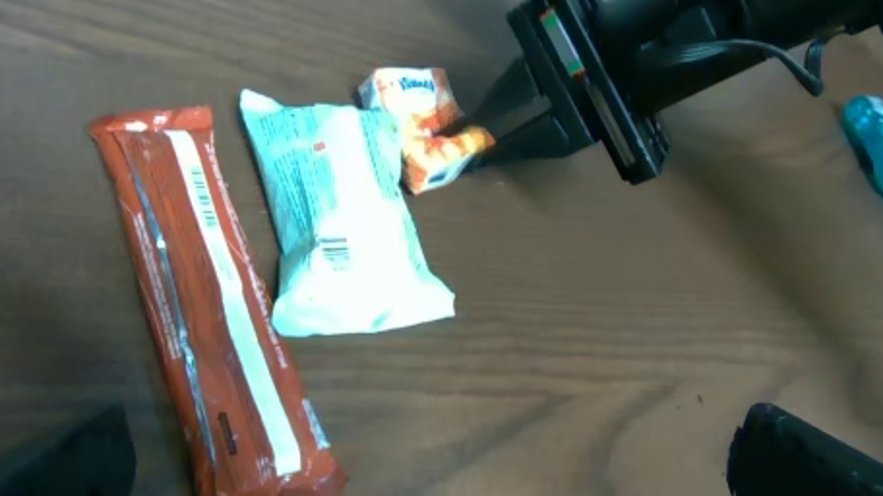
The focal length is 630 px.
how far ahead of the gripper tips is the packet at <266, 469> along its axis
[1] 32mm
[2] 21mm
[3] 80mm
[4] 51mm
[3]

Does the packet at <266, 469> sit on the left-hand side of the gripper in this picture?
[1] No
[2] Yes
[2]

